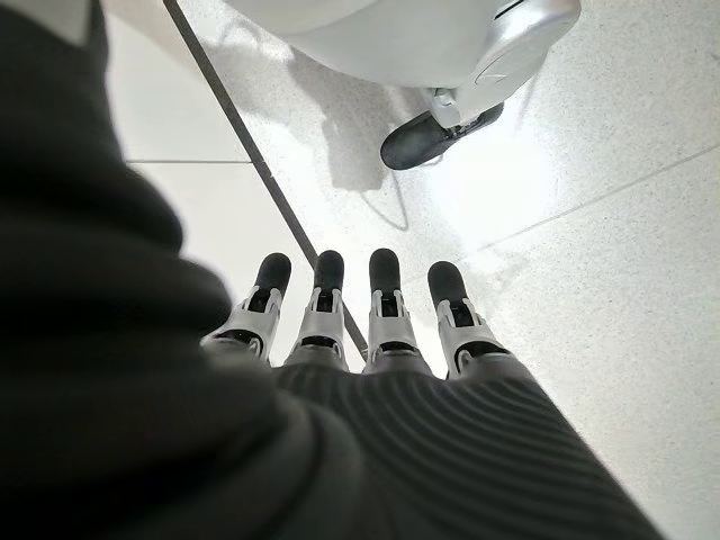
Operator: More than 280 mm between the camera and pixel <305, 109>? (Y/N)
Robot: Y
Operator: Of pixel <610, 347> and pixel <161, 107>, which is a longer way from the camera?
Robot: pixel <610, 347>
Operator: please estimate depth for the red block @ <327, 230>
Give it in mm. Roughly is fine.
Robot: There isn't a red block in this view.
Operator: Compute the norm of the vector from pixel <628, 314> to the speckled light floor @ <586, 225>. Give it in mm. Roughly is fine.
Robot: 145 mm
